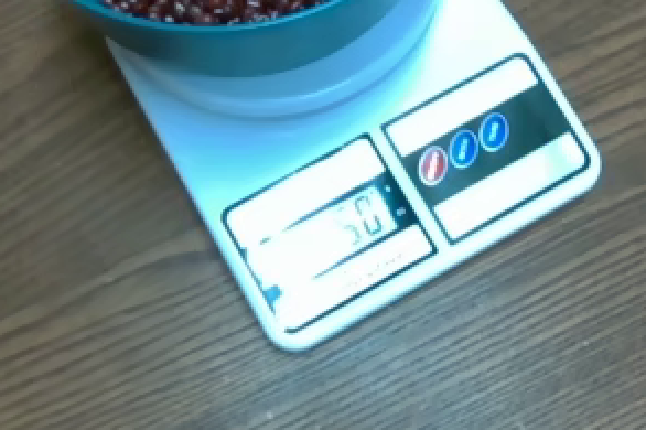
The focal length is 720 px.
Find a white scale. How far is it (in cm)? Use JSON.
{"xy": [367, 164], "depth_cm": 28.4}
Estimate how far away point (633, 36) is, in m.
0.317
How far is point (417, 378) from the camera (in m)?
0.283
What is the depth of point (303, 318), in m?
0.275
